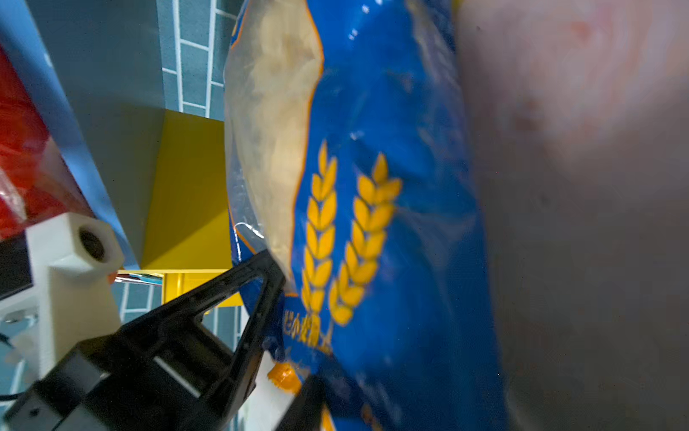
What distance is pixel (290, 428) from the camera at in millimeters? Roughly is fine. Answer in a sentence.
The distance from the camera to pixel (290, 428) comes out to 71 millimeters.
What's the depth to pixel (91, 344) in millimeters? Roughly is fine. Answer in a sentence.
Pixel (91, 344) has a depth from the camera of 116 millimeters.
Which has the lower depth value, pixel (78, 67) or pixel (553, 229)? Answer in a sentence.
Measured from the camera, the closer of pixel (78, 67) and pixel (553, 229) is pixel (553, 229).
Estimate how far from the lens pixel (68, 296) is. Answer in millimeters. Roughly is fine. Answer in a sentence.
Along the camera's viewing axis, pixel (68, 296) is 143 millimeters out.
